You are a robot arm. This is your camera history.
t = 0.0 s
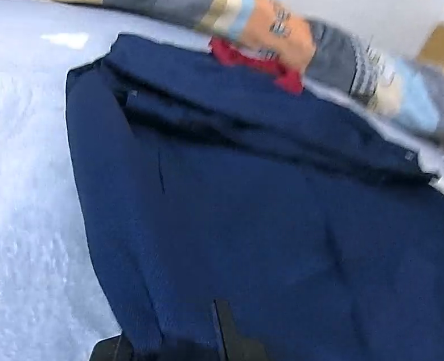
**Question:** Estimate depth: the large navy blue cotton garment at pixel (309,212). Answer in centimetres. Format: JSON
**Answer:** {"value_cm": 29.0}

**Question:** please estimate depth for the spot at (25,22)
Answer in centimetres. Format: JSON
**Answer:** {"value_cm": 46.3}

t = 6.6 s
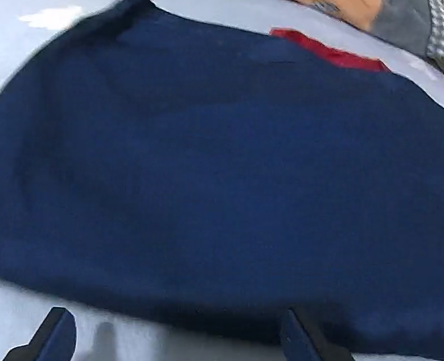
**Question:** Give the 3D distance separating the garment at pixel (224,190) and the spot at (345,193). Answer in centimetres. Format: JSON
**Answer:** {"value_cm": 7.7}

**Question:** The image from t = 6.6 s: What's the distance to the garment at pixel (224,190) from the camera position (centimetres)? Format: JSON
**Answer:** {"value_cm": 19.3}

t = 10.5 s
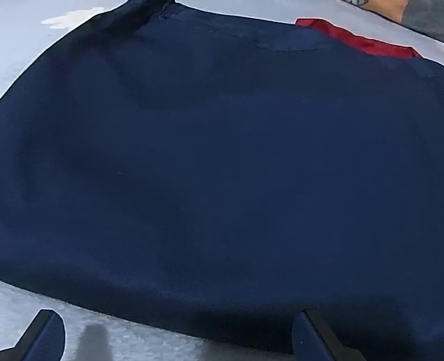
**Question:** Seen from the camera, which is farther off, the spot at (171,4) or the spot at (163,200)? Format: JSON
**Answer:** {"value": "spot at (171,4)"}

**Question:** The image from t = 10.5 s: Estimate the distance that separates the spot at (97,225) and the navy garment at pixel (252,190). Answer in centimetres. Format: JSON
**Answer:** {"value_cm": 7.6}

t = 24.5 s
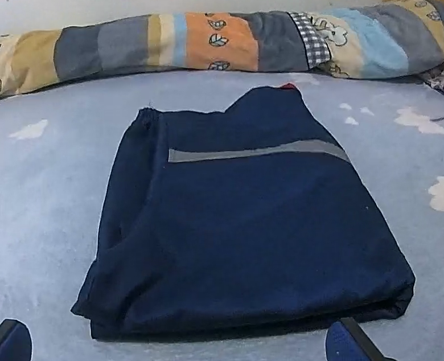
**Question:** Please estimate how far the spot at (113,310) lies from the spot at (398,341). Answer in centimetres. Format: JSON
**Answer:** {"value_cm": 22.0}

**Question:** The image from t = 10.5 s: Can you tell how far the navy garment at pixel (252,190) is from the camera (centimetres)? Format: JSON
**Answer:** {"value_cm": 17.2}

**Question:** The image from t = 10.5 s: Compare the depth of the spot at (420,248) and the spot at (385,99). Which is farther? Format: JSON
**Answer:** {"value": "spot at (385,99)"}

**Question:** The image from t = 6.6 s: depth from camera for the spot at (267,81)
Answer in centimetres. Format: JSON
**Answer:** {"value_cm": 27.7}

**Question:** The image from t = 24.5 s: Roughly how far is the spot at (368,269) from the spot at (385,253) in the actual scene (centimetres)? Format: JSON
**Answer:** {"value_cm": 2.9}

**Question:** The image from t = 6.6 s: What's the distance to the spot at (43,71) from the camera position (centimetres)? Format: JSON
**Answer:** {"value_cm": 21.3}

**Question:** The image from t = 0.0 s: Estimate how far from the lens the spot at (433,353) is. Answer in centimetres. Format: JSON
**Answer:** {"value_cm": 23.0}

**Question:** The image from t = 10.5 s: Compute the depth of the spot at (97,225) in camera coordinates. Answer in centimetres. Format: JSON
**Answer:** {"value_cm": 14.6}

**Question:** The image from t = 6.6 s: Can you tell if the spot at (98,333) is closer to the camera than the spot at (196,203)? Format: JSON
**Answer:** {"value": true}

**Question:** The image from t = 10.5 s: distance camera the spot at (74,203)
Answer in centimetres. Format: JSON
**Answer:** {"value_cm": 15.2}

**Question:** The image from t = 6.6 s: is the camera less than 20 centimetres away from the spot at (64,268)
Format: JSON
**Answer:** {"value": true}

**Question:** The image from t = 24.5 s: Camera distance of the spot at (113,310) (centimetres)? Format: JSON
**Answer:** {"value_cm": 20.2}

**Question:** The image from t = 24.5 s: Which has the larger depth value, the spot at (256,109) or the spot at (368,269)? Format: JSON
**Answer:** {"value": "spot at (256,109)"}

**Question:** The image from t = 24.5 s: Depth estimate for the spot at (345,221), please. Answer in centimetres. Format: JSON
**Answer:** {"value_cm": 28.0}

